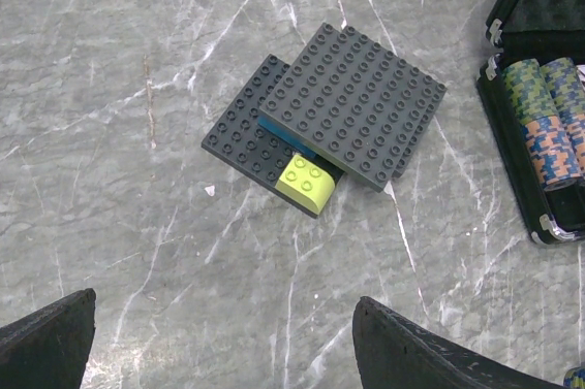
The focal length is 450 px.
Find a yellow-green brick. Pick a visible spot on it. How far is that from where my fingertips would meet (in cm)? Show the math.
Where the fingertips would meet: at (222, 302), depth ≈ 14.9 cm
Yellow-green brick: at (307, 185), depth ≈ 39.6 cm
Forward = object depth - fingertip depth = 39.6 - 14.9 = 24.7 cm
Right of the fingertips ≈ 6.5 cm
Down from the fingertips ≈ -7.5 cm
Total distance = √(forward² + right² + down²) = √(24.7² + 6.5² + (-7.5)²) = 26.6 cm
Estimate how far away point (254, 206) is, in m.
0.415
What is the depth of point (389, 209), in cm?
43.6
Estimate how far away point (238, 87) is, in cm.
44.9
